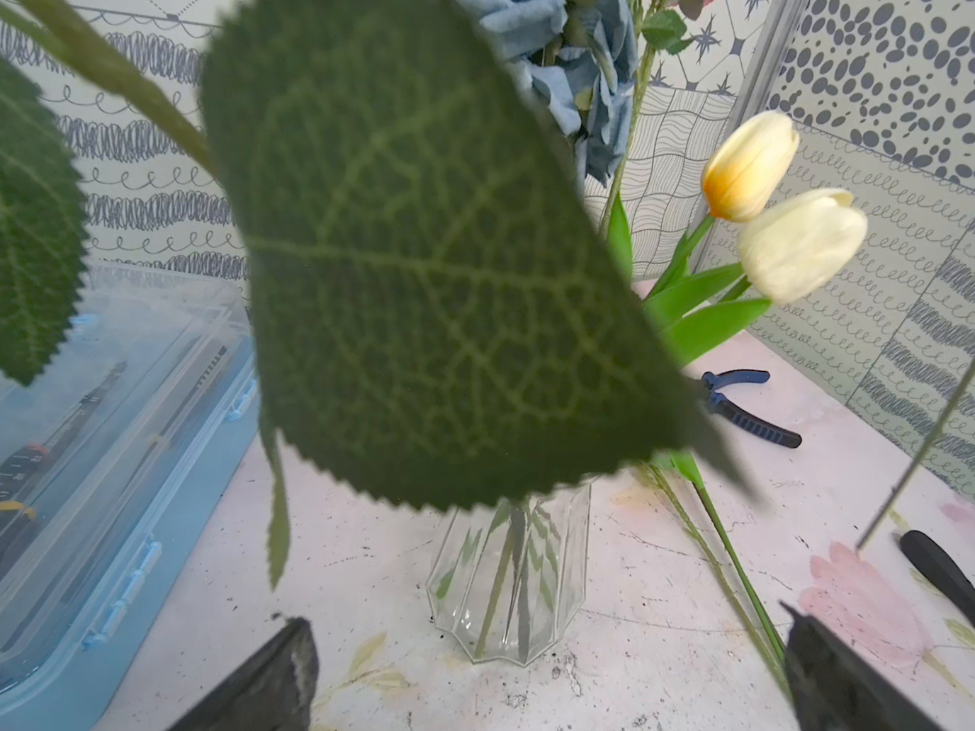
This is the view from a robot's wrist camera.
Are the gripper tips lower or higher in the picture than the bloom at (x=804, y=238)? Lower.
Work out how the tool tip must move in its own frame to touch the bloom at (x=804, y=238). Right by 9.3 cm; up by 5.1 cm; forward by 11.6 cm.
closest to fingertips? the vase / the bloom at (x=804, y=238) The bloom.
